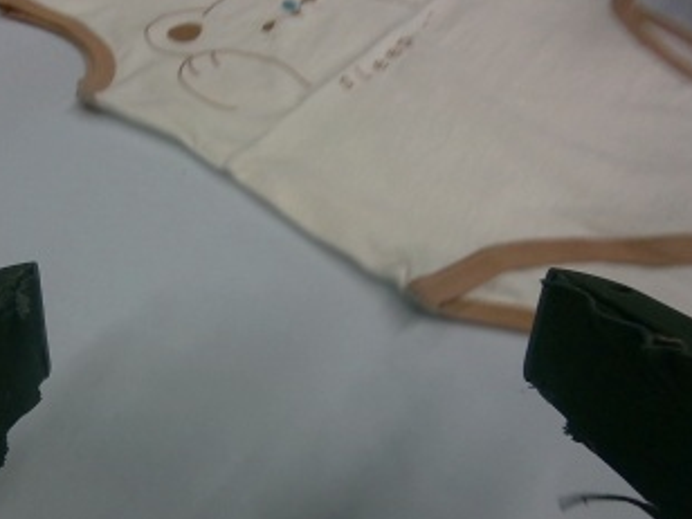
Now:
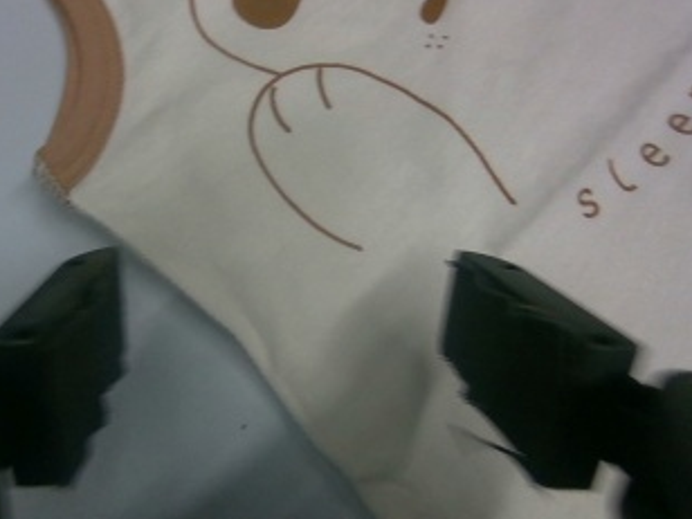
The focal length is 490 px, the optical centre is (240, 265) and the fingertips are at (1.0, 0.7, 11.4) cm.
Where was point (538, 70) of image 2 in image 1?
[321, 41]
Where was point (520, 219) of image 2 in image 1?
[311, 91]
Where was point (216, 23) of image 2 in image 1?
[160, 42]
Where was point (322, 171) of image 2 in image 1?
[215, 86]
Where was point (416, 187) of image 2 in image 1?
[261, 86]
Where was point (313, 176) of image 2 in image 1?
[210, 87]
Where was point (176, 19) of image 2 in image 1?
[139, 42]
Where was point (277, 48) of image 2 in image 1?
[190, 47]
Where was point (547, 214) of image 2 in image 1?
[324, 88]
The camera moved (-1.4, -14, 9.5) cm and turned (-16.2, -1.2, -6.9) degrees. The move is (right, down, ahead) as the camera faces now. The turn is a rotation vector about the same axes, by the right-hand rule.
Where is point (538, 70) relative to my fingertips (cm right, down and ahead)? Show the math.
In image 1: (321, 41)
Lens distortion: small
With the camera's turn undone = (321, 41) rotated by (16.2, 1.2, 6.9) degrees = (390, -143)
Parallax in y = -143 - 70 = -213 px
Pixels from centre = -143 - 265 = -408 px
Depth = (focal length * move down - pixels from centre * move ahead) / parallax = (490 * (-14) - (-408) * 9.5) / (-213) = (-6860 - (-3876)) / (-213) = -2984 / (-213) = 14.0 cm
Right of the camera = (x - centre x) * depth / focal length = (538 - 240) * 14.0 / 490 = 8.5 cm
Down from the camera = (y - centre y) * depth / focal length = (70 - 265) * 14.0 / 490 = -5.6 cm
From the fingertips = (right, down, depth) - fingertips = (8.5, -5.6, 14.0) - (1.0, 0.7, 11.4) = (7.5, -6.3, 2.6) cm
Between the fingers? no
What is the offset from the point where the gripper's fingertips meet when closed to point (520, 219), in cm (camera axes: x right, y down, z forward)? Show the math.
In image 1: (311, 91)
Lens distortion: small
With the camera's turn undone = (311, 91) rotated by (16.2, 1.2, 6.9) degrees = (367, -76)
Parallax in y = -76 - 219 = -295 px
Pixels from centre = -76 - 265 = -341 px
Depth = (focal length * move down - pixels from centre * move ahead) / parallax = (490 * (-14) - (-341) * 9.5) / (-295) = (-6860 - (-3239.5)) / (-295) = -3620.5 / (-295) = 12.3 cm
Right of the camera = (x - centre x) * depth / focal length = (520 - 240) * 12.3 / 490 = 7.0 cm
Down from the camera = (y - centre y) * depth / focal length = (219 - 265) * 12.3 / 490 = -1.2 cm
From the fingertips = (right, down, depth) - fingertips = (7.0, -1.2, 12.3) - (1.0, 0.7, 11.4) = (6.0, -1.9, 0.9) cm
Between the fingers? no
